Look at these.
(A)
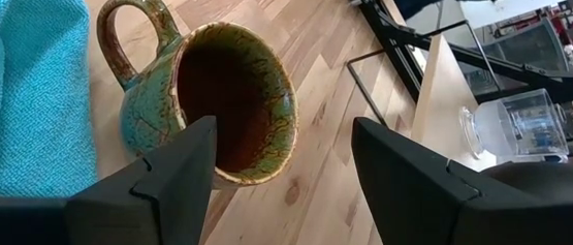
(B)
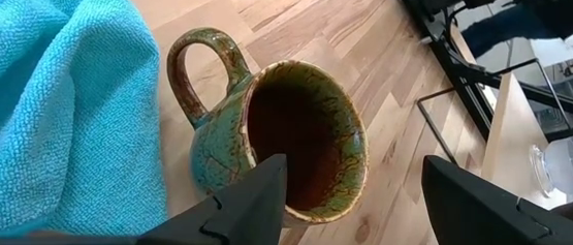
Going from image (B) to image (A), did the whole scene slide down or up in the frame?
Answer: up
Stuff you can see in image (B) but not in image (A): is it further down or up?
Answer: up
